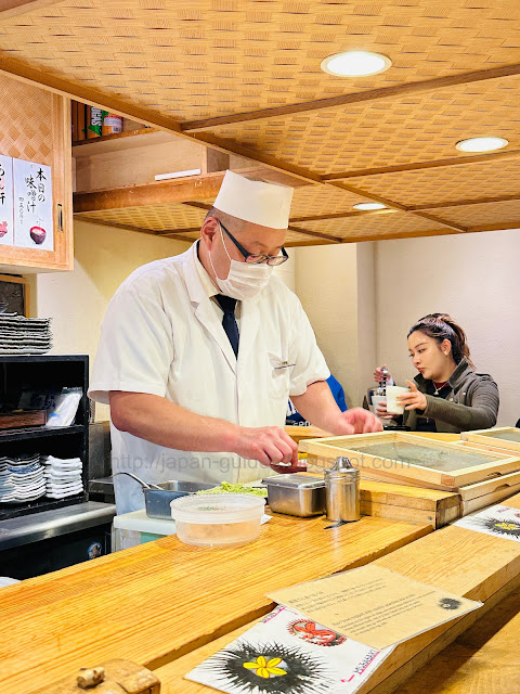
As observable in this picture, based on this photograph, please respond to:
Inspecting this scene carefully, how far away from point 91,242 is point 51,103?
1.13m

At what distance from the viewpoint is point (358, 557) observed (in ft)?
4.81

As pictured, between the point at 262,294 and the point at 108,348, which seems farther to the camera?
the point at 262,294

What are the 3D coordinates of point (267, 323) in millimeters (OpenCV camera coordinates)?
(28, -93, 2824)

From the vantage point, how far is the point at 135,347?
7.78ft

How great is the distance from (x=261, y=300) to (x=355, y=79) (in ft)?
4.31

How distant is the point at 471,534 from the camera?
1.65 meters

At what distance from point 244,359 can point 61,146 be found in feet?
5.22

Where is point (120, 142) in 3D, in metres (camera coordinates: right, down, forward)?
(-0.75, -1.10, 3.81)

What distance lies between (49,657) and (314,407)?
6.79 feet

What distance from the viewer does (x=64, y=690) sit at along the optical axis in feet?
2.41

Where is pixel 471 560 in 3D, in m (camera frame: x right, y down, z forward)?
(0.43, 0.43, 1.45)

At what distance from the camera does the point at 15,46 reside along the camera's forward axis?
1438 mm

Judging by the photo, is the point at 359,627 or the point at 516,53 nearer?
the point at 359,627

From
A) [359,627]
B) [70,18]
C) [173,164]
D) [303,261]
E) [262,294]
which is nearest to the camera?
[359,627]

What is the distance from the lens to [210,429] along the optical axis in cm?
214

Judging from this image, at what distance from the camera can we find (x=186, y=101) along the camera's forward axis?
1747 mm

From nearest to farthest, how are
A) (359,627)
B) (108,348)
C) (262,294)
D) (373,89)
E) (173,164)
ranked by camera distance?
(359,627)
(373,89)
(108,348)
(262,294)
(173,164)

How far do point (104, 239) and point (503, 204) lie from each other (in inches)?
98.4

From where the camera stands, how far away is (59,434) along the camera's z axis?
3477mm

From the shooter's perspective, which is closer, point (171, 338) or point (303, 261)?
point (171, 338)

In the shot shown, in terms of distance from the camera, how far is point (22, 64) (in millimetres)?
1530

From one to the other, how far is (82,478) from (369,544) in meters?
2.37
